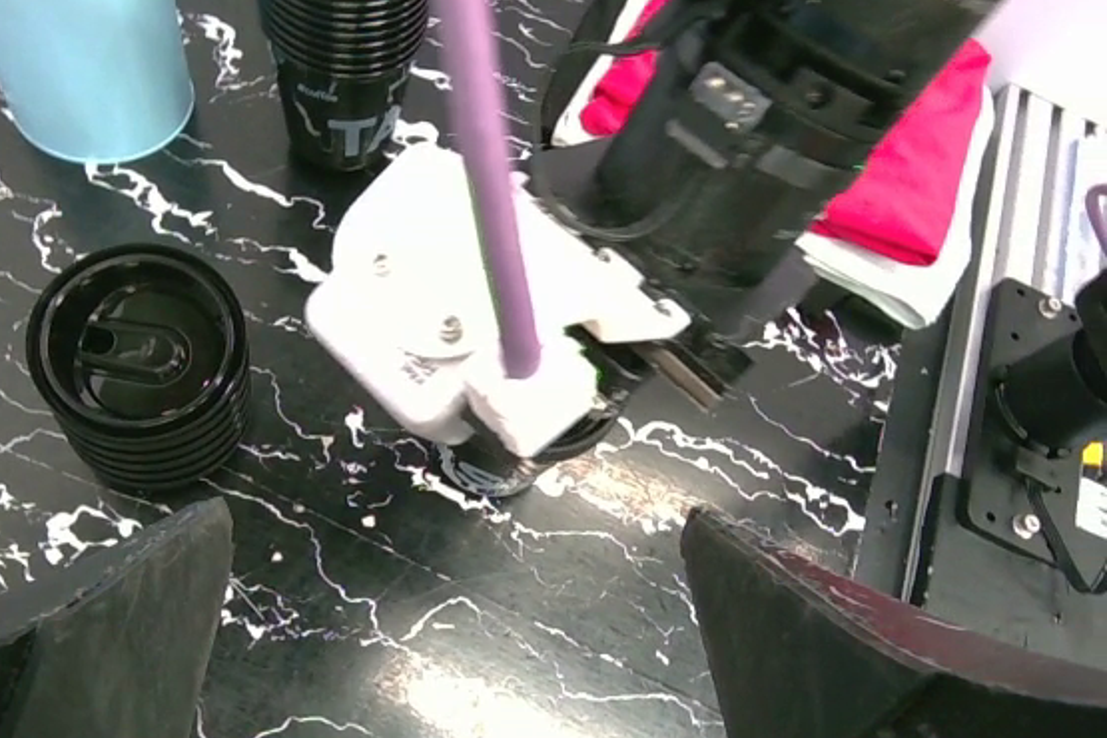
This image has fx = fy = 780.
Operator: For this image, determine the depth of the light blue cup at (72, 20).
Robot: 0.371 metres
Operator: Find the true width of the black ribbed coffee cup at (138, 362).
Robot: 0.088 metres
